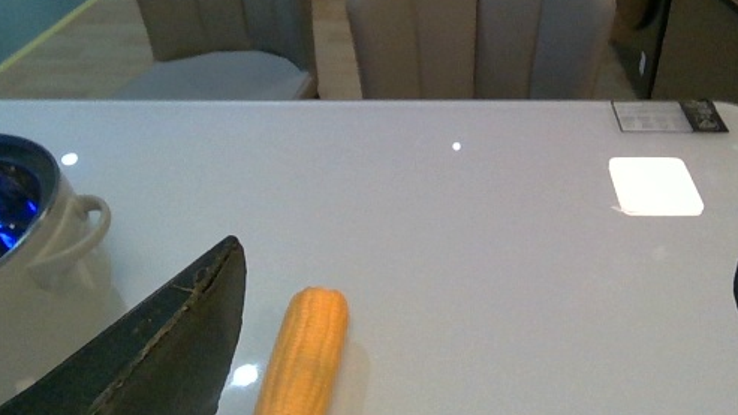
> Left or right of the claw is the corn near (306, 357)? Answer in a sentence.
In this image, the corn near (306, 357) sits on the gripper's left.
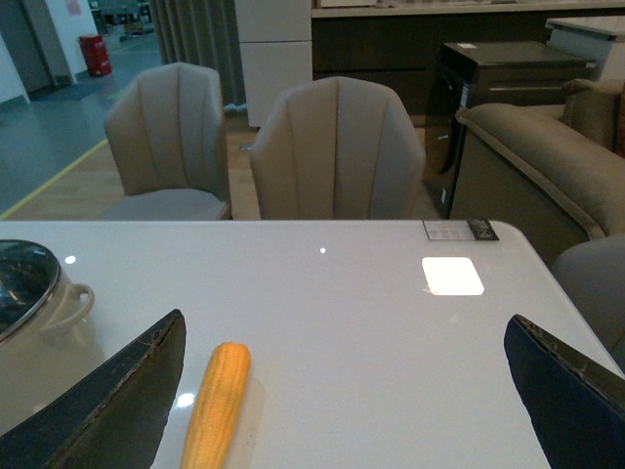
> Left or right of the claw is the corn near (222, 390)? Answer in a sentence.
In this image, the corn near (222, 390) sits on the gripper's left.
